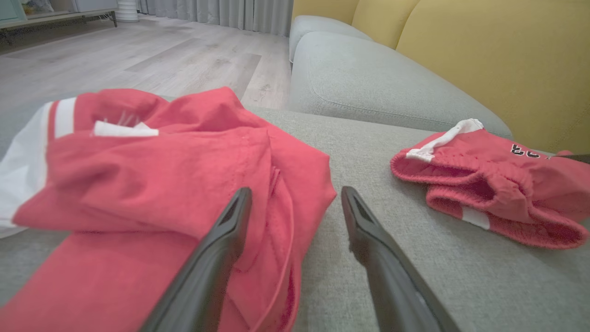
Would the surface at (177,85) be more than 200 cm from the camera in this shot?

No.

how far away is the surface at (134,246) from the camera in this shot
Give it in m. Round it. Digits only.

0.09

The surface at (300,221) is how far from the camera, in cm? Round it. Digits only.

11

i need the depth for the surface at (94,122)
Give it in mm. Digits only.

123

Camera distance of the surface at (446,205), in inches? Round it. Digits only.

7

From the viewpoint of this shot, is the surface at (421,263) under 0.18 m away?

Yes.

